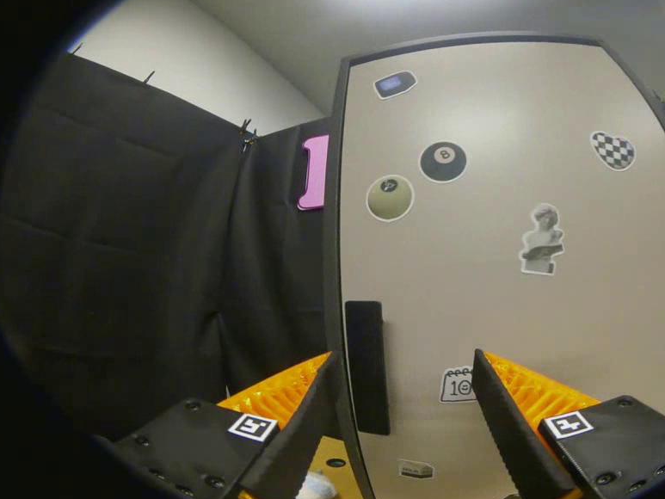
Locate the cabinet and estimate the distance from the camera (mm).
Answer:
(525,286), 173 mm

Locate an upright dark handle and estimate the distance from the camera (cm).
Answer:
(367, 367), 20.0 cm

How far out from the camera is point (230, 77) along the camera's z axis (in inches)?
69.25

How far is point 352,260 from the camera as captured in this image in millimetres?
252

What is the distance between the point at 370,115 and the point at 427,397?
0.324 m

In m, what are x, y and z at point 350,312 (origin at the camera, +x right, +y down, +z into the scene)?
(0.013, 0.056, 0.212)

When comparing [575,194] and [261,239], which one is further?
[261,239]

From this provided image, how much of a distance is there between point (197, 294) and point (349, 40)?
2110 mm

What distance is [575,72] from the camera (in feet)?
0.489

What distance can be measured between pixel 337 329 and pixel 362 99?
0.933 ft

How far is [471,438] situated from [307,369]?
0.184 metres

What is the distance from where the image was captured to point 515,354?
168 mm

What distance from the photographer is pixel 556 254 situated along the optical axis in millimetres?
161

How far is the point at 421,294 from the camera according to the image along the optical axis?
216 mm

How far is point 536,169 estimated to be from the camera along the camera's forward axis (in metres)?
0.176

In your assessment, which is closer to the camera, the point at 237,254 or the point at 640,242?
the point at 640,242

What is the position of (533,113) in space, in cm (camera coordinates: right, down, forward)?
(17.8, -14.7, 17.8)

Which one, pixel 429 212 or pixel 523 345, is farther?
pixel 429 212

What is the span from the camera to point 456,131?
21.8 centimetres
